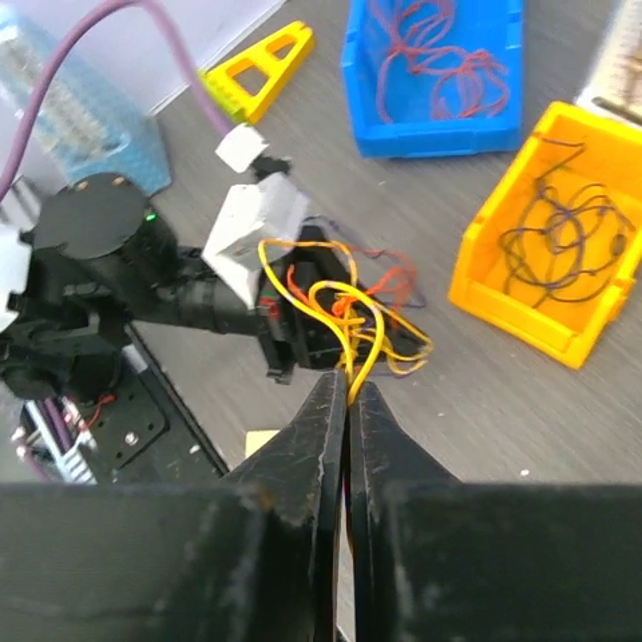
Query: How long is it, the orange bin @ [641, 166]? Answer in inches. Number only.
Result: 7.2
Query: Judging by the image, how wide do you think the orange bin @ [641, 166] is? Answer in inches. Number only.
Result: 4.7
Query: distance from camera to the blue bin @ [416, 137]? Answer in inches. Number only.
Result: 20.8
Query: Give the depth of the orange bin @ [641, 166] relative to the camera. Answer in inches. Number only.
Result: 18.2
